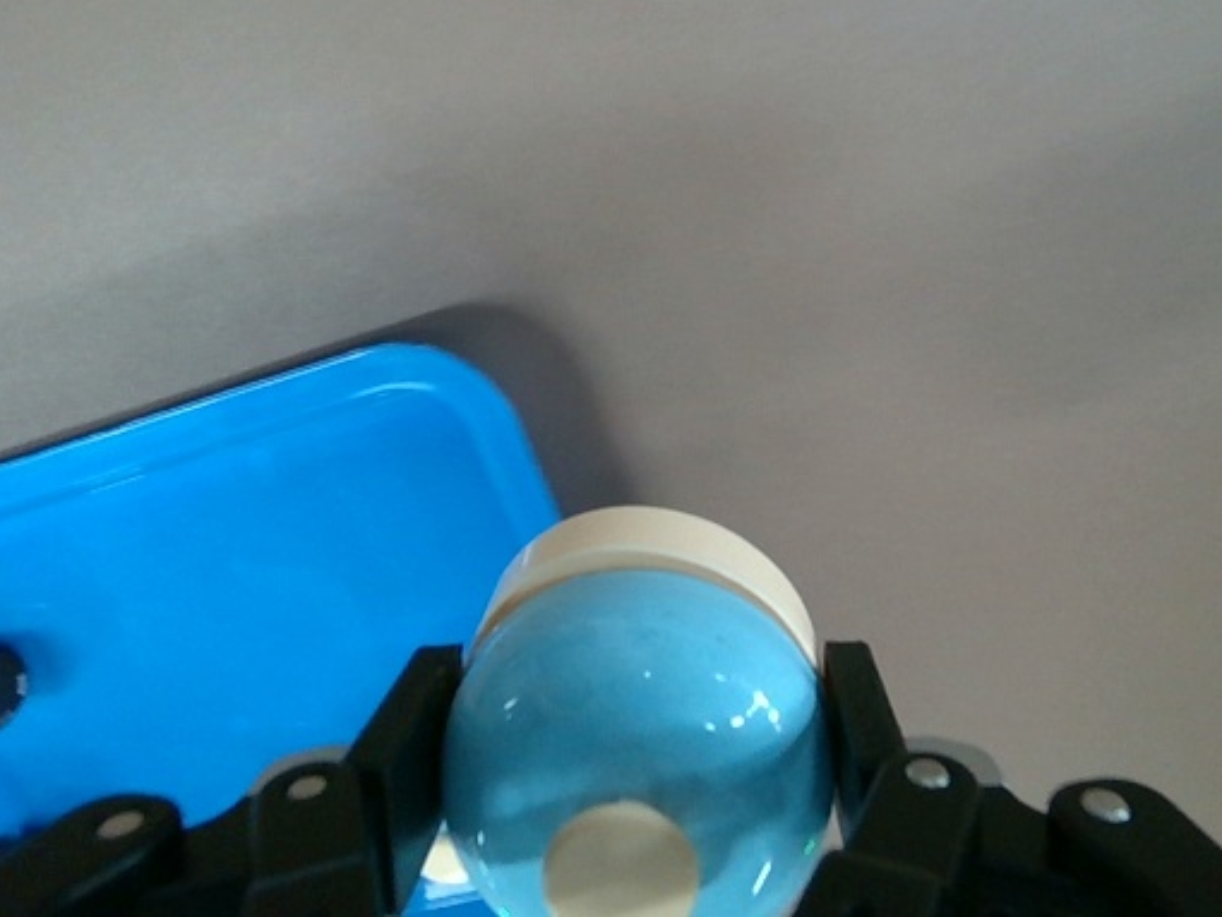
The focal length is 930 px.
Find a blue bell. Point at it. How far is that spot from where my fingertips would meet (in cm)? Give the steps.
Where the fingertips would meet: pixel (640, 683), depth ≈ 16.4 cm
Blue bell: pixel (637, 728), depth ≈ 12.2 cm
Forward = object depth − fingertip depth = 12.2 − 16.4 = -4.2 cm
Right of the fingertips ≈ 0.2 cm
Down from the fingertips ≈ -0.9 cm
Straight-line distance = √(forward² + right² + down²) = √((-4.2)² + 0.2² + (-0.9)²) = 4.3 cm
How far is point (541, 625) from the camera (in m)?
0.131
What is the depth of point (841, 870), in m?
0.089
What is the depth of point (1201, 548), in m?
0.316
